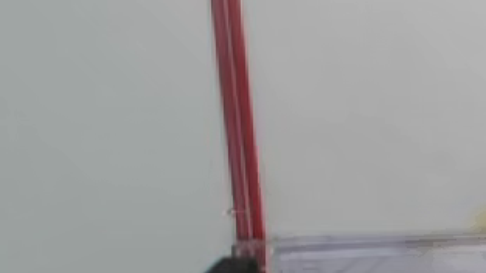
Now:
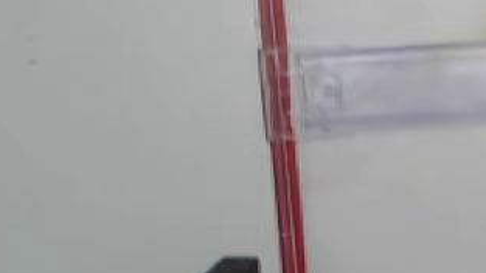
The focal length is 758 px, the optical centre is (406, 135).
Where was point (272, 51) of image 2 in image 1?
[248, 245]
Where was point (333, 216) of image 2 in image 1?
out of view
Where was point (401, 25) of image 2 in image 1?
[387, 218]
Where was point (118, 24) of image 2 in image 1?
[81, 215]
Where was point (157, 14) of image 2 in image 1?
[123, 205]
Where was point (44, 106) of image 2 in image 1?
out of view
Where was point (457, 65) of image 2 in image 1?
[447, 260]
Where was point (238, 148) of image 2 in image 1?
out of view
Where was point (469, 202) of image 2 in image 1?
out of view
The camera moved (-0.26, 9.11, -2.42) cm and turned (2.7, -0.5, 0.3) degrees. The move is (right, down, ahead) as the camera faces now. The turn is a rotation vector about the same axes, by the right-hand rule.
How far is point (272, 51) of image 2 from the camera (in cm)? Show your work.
In image 1: (248, 245)
Lens distortion: small
Corrected for the turn = (248, 245) rotated by (-2.7, 0.5, -0.3) degrees = (254, 282)
Shift in y = 282 - 51 = 231 px
Pixels from centre = 282 - 135 = 147 px
Depth = (focal length * move down - pixels from centre * move ahead) / shift = (758 * 9.11 - 147 * (-2.42)) / 231 = (6905.38 - (-355.74)) / 231 = 7261.12 / 231 = 31.4 cm
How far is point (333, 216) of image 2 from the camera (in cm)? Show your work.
In image 1: out of view, so can't triangulate
Estimated depth ≈ 32.6 cm
